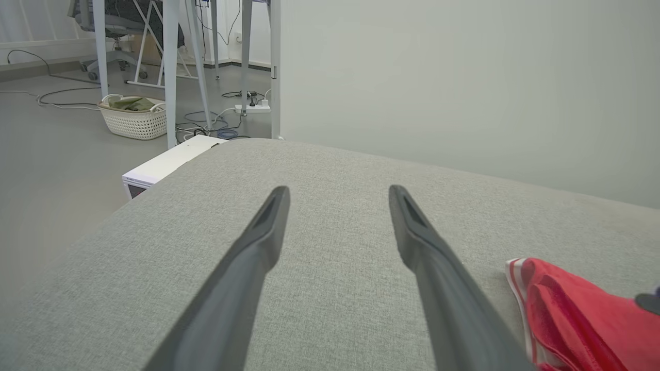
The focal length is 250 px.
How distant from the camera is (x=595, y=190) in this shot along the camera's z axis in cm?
64.2

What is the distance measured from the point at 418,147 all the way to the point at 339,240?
51.8 centimetres

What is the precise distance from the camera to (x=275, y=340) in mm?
198

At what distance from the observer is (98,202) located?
84.9 centimetres

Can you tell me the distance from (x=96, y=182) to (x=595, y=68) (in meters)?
1.577

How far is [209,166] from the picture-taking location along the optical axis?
0.416 metres

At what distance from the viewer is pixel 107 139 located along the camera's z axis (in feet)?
4.146

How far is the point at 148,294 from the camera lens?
216 millimetres

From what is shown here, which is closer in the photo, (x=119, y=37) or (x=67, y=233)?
(x=67, y=233)

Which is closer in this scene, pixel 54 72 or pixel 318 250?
pixel 318 250

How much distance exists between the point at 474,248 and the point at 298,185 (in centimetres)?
24.0

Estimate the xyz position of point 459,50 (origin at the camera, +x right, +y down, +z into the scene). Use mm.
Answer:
(300, -294, 581)

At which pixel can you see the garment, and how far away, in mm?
(577, 314), 183 mm

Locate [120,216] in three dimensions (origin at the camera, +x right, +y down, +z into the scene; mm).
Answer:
(-257, 49, 300)

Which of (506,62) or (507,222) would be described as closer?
(507,222)

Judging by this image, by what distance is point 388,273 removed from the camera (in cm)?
25.6

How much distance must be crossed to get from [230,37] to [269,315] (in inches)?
117.96

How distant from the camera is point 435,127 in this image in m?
0.678
